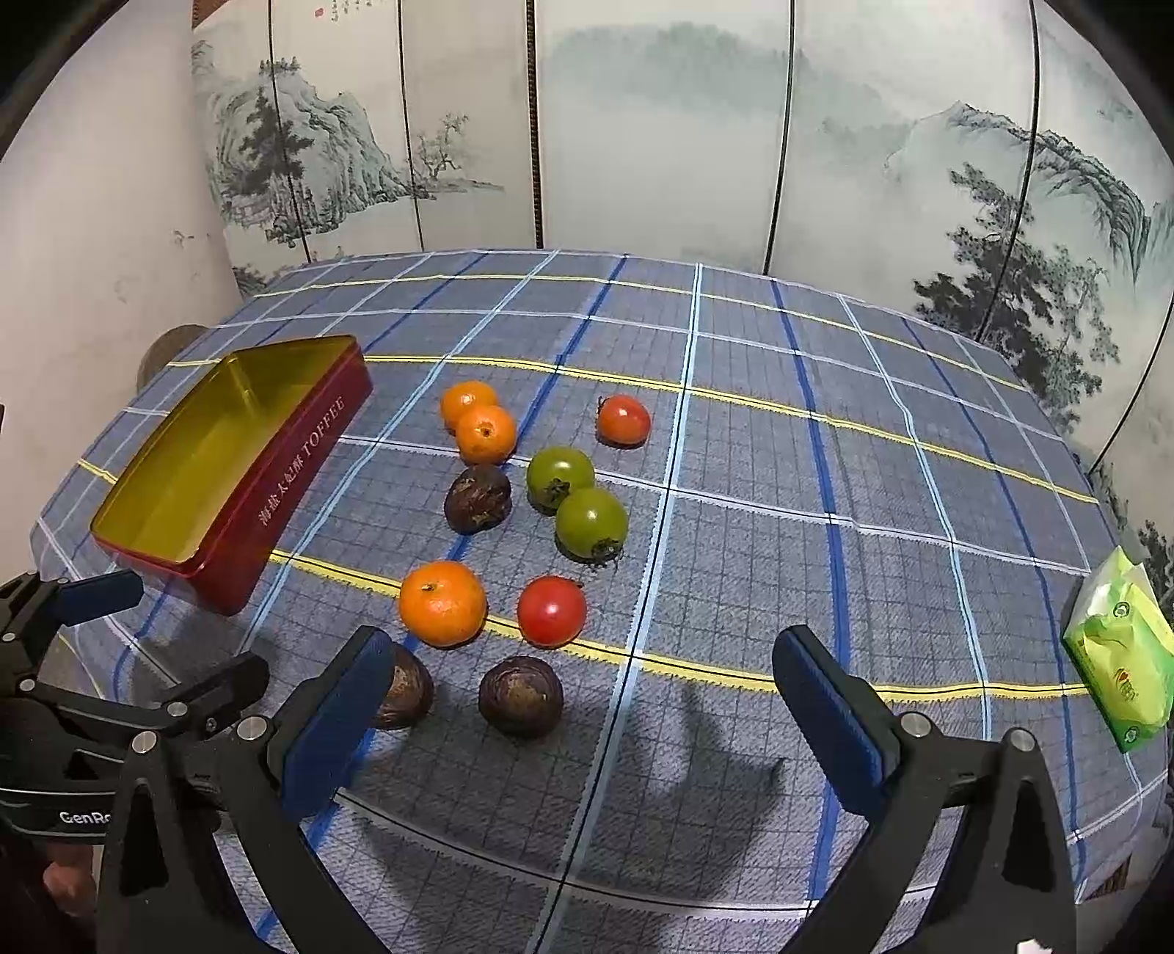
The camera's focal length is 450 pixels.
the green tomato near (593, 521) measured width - 0.036 m
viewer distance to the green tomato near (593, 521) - 0.216 m
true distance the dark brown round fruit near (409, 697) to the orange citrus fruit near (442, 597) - 0.047 m
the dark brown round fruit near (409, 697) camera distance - 0.168 m
